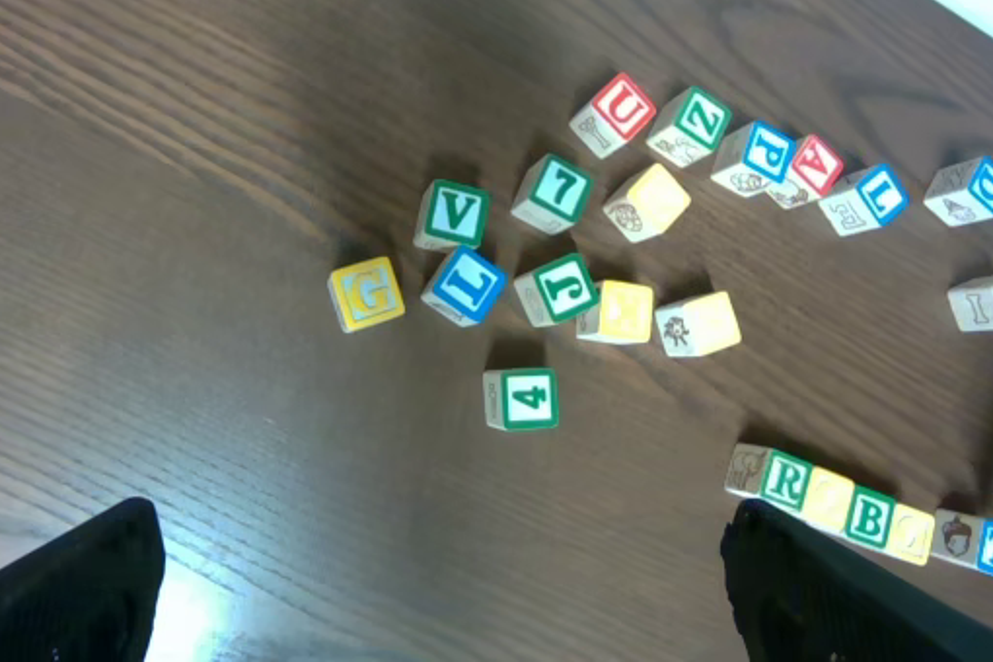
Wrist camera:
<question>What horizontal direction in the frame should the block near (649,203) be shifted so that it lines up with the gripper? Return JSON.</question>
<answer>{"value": "left"}</answer>
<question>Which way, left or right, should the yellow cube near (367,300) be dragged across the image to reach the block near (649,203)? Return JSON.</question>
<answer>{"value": "right"}</answer>
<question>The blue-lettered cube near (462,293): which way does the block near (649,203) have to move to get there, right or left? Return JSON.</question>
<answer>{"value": "left"}</answer>
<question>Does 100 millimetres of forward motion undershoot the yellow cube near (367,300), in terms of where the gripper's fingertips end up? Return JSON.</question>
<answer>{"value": true}</answer>
